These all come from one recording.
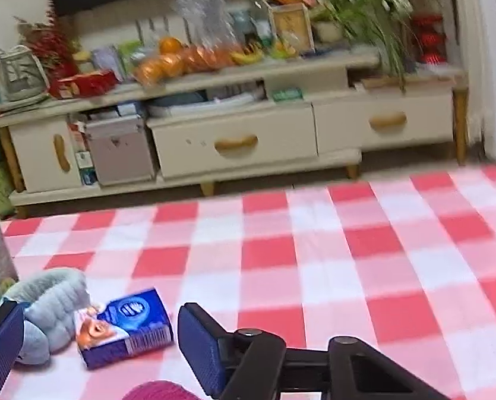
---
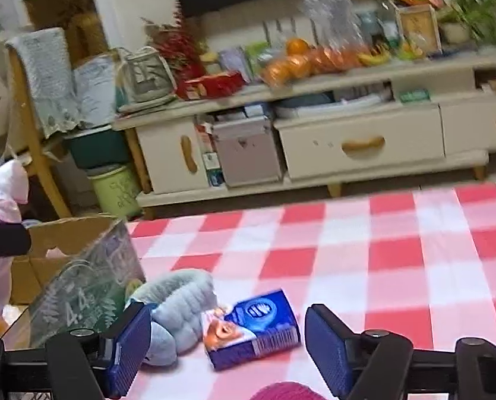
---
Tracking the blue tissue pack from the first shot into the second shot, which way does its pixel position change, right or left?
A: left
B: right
B
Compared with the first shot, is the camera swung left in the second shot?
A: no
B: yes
B
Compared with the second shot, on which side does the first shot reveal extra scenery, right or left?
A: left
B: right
B
